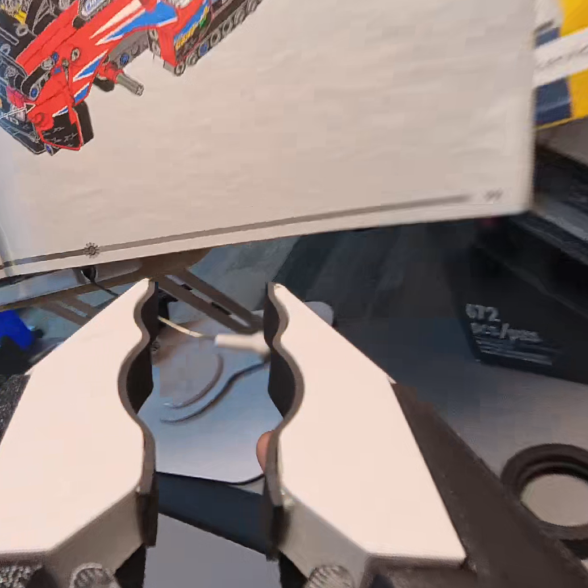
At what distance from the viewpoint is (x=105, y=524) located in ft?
0.199

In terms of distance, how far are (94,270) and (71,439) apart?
157 millimetres

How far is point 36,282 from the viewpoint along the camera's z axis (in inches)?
9.17

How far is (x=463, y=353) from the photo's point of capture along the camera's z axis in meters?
0.289

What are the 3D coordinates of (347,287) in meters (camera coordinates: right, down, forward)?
(0.039, -0.004, 0.396)

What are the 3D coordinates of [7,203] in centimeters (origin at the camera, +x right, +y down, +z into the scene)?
(-14.9, -4.7, 21.7)

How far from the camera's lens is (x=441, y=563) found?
0.064 metres

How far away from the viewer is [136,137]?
177 millimetres

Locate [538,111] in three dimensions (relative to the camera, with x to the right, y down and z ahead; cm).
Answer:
(5.9, -4.5, 13.2)

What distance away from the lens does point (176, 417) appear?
1.128ft

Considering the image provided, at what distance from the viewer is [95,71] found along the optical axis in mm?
177

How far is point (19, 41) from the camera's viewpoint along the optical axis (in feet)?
0.615

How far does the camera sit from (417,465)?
0.256 feet
